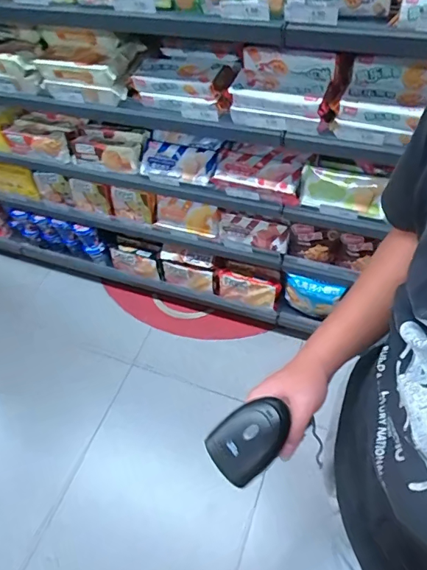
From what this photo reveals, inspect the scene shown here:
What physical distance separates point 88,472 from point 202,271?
2.513ft

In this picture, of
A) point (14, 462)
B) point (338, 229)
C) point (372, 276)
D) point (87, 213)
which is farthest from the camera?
point (14, 462)

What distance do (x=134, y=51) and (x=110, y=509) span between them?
1.359 m

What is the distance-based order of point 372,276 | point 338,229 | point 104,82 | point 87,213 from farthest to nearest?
point 87,213
point 338,229
point 104,82
point 372,276

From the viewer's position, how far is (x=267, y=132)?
3.398 feet

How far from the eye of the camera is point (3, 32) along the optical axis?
47.13 inches

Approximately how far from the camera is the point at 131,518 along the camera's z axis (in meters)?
1.371

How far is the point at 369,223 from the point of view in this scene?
1130mm

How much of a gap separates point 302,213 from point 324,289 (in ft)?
0.972

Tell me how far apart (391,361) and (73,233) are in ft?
4.895

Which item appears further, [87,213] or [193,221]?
[87,213]

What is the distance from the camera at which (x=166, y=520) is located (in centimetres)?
138.2

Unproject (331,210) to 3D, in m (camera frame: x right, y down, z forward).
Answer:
(0.321, -0.202, 1.152)

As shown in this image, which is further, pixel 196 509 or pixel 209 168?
pixel 196 509

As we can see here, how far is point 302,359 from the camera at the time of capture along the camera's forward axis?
1.658 feet

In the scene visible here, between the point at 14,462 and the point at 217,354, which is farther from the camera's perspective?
the point at 14,462

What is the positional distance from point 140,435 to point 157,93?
3.623 ft

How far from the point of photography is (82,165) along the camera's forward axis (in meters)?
1.367

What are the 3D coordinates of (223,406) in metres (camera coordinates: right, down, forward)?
(0.037, 0.434, 1.568)

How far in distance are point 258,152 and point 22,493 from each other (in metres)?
1.642

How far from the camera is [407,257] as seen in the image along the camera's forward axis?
49.2 centimetres

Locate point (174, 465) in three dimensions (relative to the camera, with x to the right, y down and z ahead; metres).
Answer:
(-0.128, 0.593, 1.456)

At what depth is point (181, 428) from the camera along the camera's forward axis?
1.534 m
